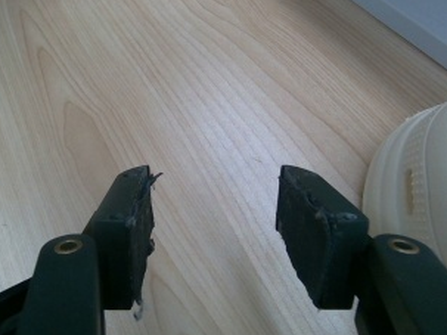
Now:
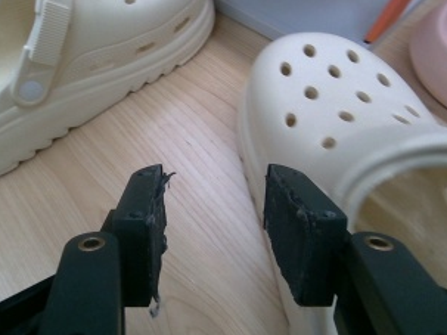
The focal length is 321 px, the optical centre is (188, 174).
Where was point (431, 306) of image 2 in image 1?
on the gripper
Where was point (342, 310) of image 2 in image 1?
on the gripper
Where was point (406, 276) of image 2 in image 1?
on the gripper
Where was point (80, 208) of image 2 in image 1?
hidden
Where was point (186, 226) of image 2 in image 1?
[271, 327]
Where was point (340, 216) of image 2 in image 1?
on the gripper
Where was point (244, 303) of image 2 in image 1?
out of view
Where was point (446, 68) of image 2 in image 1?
out of view
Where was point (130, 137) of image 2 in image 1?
[203, 170]
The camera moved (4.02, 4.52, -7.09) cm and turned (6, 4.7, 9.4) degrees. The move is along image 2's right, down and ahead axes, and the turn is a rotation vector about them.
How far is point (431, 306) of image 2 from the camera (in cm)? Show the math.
Same point in image 1: it moves with the camera, so can't triangulate
Depth by eye ≈ 5.5 cm
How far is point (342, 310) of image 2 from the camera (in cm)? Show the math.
Same point in image 1: it moves with the camera, so can't triangulate
Depth by eye ≈ 7.2 cm
